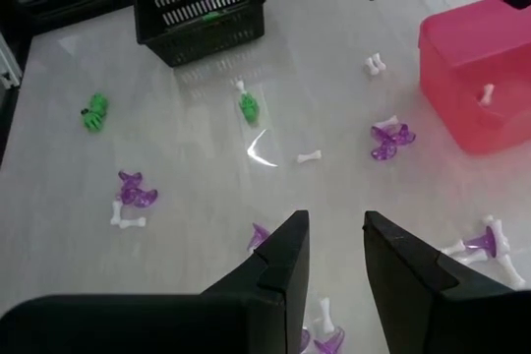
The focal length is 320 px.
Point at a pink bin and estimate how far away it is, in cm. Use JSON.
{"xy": [497, 44], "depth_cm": 33.3}
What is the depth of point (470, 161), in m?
0.286
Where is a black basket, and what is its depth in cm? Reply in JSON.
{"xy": [189, 29], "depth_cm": 36.5}
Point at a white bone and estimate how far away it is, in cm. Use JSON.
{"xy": [313, 156], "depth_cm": 31.1}
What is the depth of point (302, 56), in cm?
38.6
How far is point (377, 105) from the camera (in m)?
0.333
